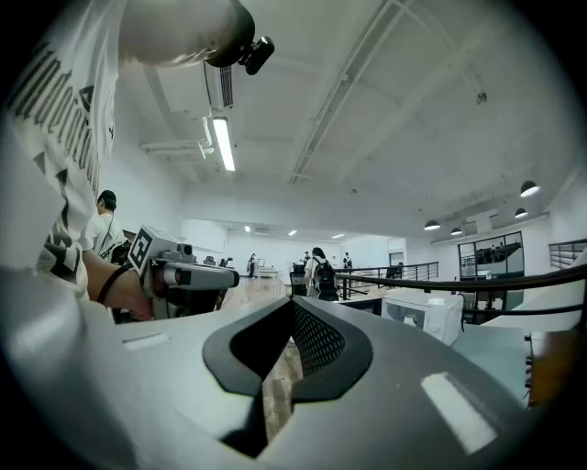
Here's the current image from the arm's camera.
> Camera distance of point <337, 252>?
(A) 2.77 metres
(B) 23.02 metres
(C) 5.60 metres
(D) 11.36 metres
C
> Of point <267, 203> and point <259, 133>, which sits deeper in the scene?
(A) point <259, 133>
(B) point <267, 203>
B
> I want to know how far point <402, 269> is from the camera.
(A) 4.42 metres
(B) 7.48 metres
A
